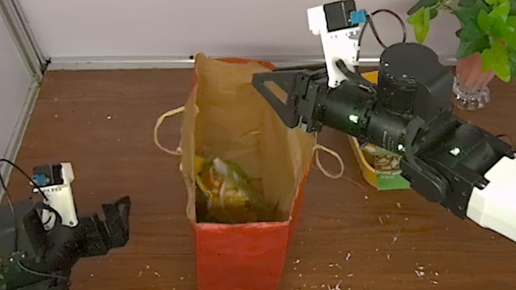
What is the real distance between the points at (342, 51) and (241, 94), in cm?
34.9
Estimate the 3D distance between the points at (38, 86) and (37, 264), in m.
0.675
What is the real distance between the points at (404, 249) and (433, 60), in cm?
50.0
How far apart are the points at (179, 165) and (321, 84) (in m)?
0.248
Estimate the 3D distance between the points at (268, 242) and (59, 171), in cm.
31.9
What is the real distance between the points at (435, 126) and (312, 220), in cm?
48.0
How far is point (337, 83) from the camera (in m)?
0.633
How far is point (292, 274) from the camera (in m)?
0.930
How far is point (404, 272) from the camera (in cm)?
93.6
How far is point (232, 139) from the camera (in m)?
1.039
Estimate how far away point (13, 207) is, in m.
0.724
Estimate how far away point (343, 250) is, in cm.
95.9
